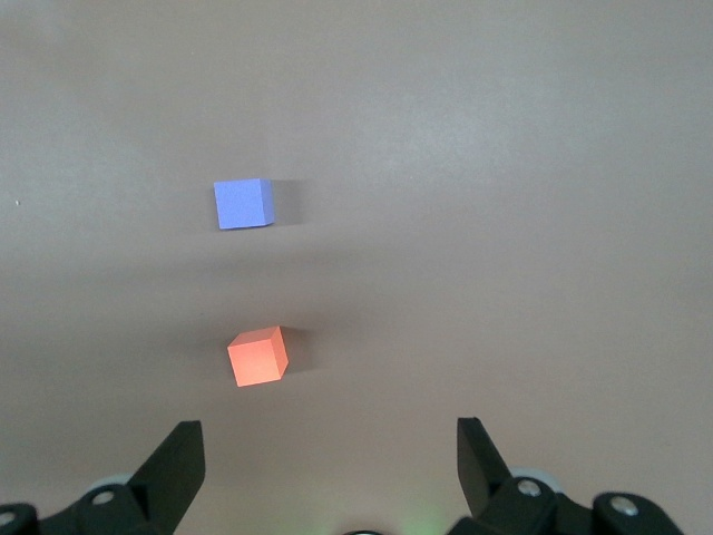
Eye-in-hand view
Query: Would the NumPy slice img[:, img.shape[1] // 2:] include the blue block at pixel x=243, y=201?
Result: No
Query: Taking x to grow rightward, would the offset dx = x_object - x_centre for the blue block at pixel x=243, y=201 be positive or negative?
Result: Negative
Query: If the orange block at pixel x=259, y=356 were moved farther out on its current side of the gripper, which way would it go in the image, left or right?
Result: Left
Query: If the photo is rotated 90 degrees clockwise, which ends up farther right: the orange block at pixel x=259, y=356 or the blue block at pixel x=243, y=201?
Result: The blue block
